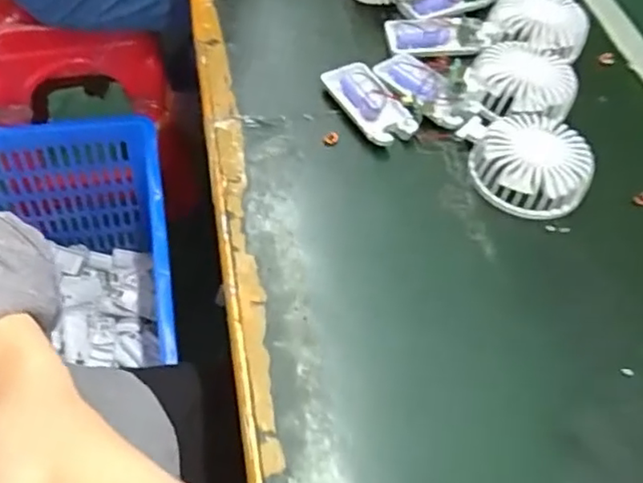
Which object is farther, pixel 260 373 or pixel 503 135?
pixel 503 135

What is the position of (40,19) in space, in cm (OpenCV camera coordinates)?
(-43.2, -34.0, 90.0)

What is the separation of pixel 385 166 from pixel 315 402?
211mm

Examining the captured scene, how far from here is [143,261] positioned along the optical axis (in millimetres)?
1141

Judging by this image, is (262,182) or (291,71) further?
(291,71)

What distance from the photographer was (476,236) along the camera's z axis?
504 mm

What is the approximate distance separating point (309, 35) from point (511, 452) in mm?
410

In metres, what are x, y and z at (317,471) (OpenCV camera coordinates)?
(-0.005, 0.140, 0.394)

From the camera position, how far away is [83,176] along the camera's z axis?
3.257 feet

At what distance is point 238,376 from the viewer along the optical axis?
1.401 feet

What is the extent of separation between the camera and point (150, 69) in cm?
98.7

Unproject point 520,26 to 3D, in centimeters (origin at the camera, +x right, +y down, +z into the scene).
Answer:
(17.8, -19.8, 60.0)

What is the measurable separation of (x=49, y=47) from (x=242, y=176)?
0.607 metres

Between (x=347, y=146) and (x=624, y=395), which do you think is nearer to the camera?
(x=624, y=395)

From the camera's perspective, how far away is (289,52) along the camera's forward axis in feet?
2.057

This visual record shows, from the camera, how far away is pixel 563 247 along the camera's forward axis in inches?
19.85

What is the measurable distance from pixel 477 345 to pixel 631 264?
0.459 feet

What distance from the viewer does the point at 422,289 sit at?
0.472m

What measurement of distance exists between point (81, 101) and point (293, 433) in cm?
127.1

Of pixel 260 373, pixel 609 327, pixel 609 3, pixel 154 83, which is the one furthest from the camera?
pixel 154 83

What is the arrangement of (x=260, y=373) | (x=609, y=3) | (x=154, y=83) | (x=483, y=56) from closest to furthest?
1. (x=260, y=373)
2. (x=483, y=56)
3. (x=609, y=3)
4. (x=154, y=83)

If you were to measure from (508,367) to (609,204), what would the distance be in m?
0.167

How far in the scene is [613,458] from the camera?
0.420 metres
